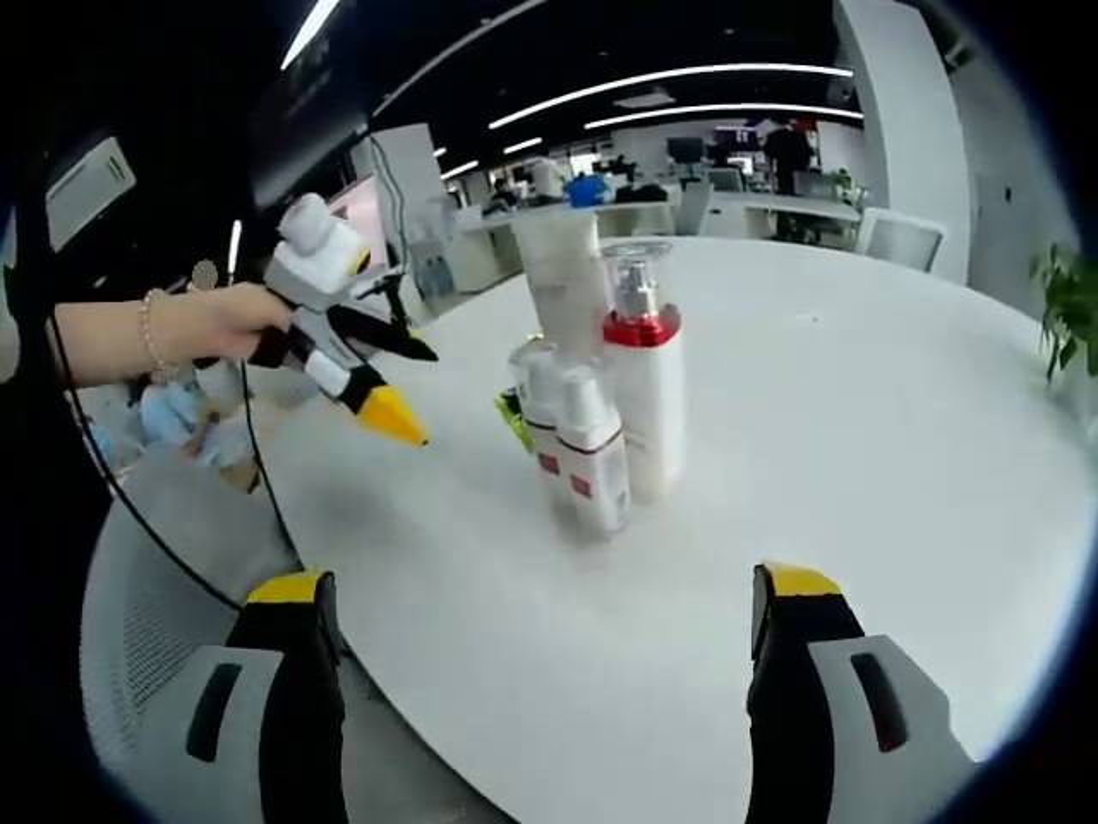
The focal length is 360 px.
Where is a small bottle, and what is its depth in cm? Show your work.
Pixel: (589, 424)
Endpoints: (563, 452), (623, 445)
Size in pixels = sqrt((623 - 563)^2 + (452 - 445)^2) = 60 px
True size ≈ 3.2 cm
Depth = focal length * true size / size in pixels = 360 * 3.2 / 60 = 19.2 cm
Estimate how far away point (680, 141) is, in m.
3.600
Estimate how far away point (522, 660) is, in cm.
17.1
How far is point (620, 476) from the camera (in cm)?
20.2
